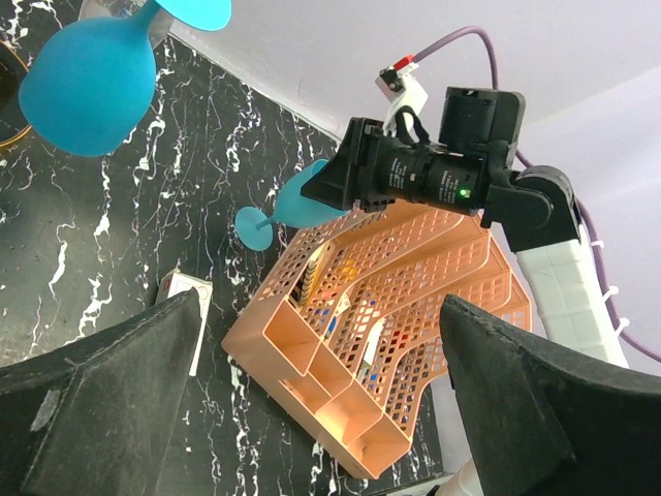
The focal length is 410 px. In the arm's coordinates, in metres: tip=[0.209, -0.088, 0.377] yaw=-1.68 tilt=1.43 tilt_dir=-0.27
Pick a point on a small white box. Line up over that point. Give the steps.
Small white box: at (176, 283)
Spot straight below the gripper: (23, 394)
Gap right in the image ≈ 0.107 m
Gap up in the image ≈ 0.134 m
Image right, in the arm's axes = (cos(yaw), sin(yaw)) = (cos(-1.68), sin(-1.68)) = (-0.109, -0.994)
Image up, in the arm's axes = (-sin(yaw), cos(yaw)) = (0.994, -0.109)
Move = gap right · image right + gap up · image up = 0.107 · (-0.109, -0.994) + 0.134 · (0.994, -0.109) = (0.122, -0.121) m
Goal = tip + move = (0.209, -0.088) + (0.122, -0.121) = (0.331, -0.209) m
Length of the move = √(0.122² + (-0.121)²) = 0.172 m
Lined up before the move (within 0.02 m)? 0.172 ≥ 0.02, so no
